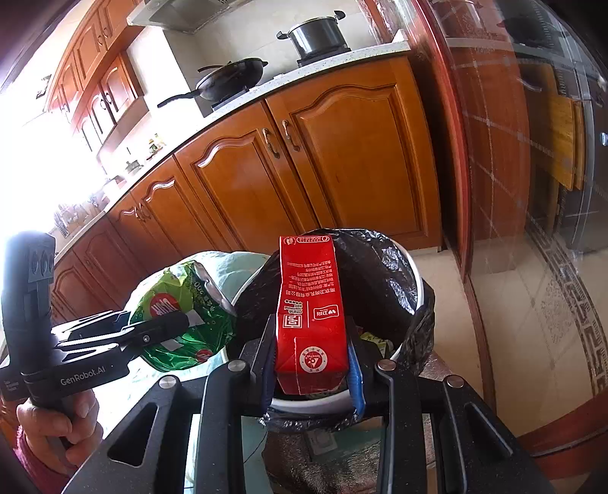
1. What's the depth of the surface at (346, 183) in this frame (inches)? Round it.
Somewhere near 29 in.
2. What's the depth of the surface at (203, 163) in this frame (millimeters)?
That's 779 mm.
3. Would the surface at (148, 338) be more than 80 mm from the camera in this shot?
Yes.
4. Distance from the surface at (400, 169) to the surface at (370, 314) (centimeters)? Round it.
Roughly 55 cm in a straight line.
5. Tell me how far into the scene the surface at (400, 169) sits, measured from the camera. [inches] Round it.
It's about 26 in away.
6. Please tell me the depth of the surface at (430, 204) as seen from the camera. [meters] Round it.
Estimated at 0.71 m.
